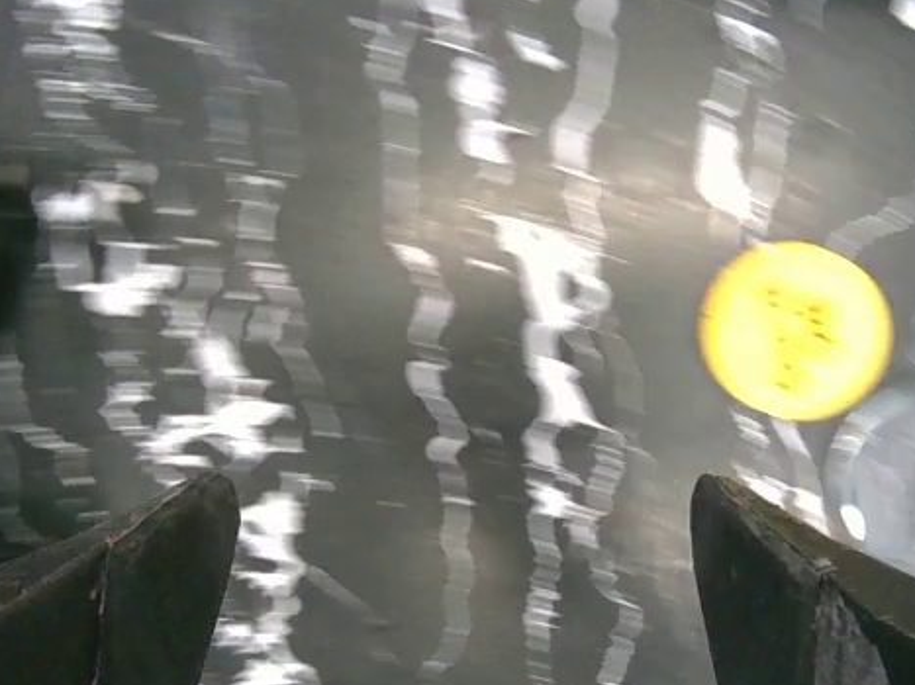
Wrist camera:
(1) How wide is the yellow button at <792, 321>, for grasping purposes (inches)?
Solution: around 2.2in
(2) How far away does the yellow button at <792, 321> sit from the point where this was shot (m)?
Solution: around 0.245m
